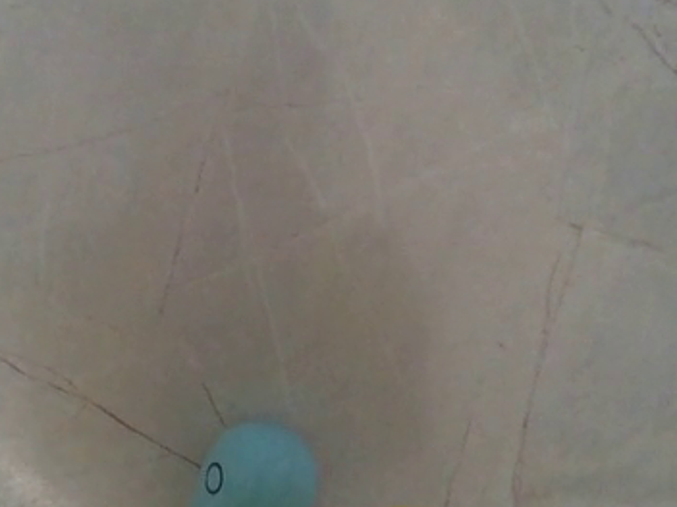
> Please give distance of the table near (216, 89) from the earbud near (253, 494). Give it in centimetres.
5.3
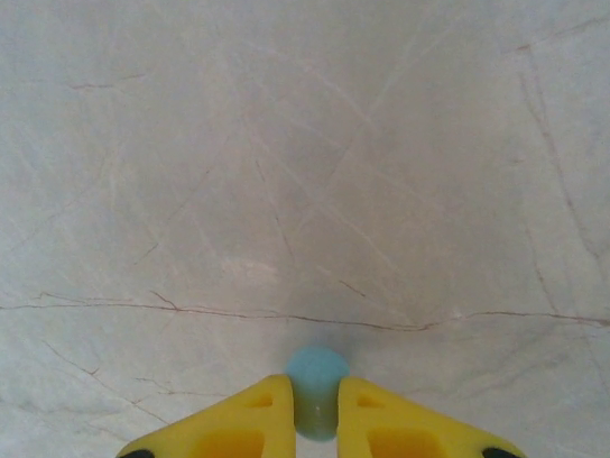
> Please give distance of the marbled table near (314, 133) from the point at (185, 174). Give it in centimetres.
2.9
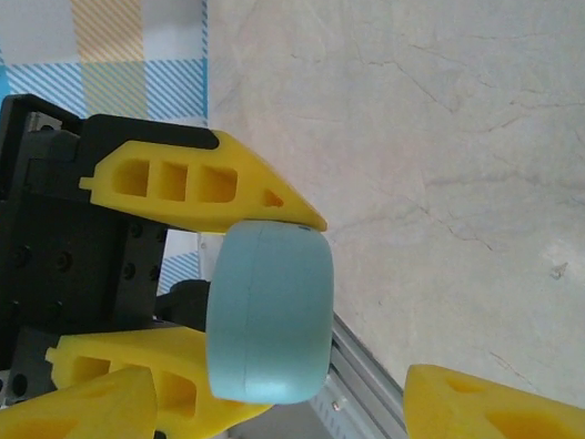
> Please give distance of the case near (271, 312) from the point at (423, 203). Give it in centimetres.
22.7
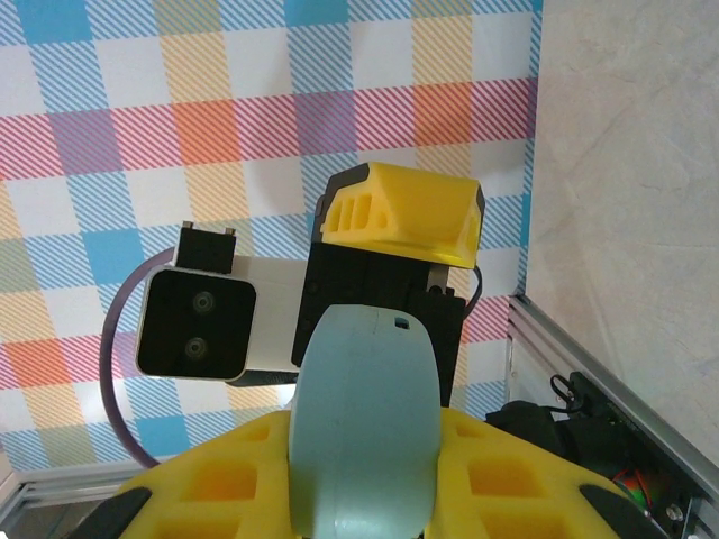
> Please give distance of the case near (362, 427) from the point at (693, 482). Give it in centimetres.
45.8
